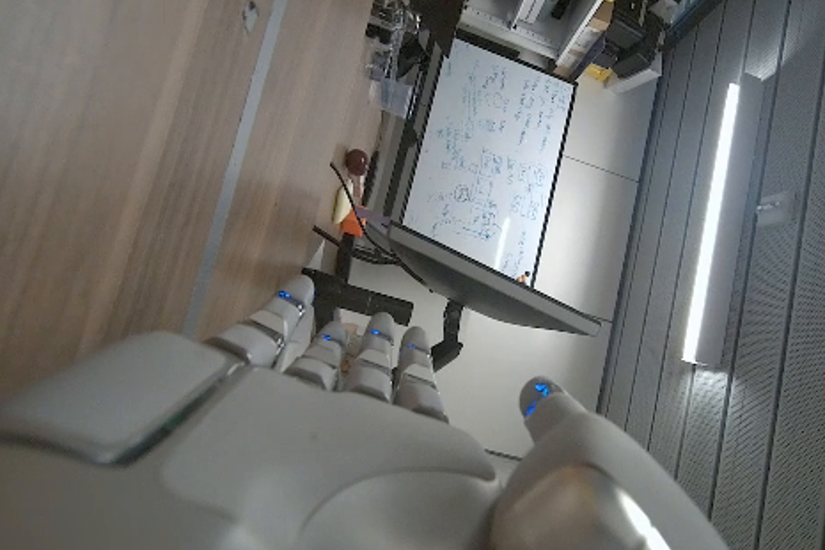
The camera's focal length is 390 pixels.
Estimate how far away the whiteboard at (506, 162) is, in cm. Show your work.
Actual span: about 68.5 cm
Edges: (423, 141), (554, 175)
Apparent span = sqrt((554 - 423)^2 + (175 - 141)^2) = 135 px
Distance = focal length * actual span / apparent span = 390 * 68.5 / 135 = 197.9 cm
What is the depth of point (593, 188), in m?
2.24
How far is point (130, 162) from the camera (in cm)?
16.0
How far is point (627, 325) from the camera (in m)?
2.19
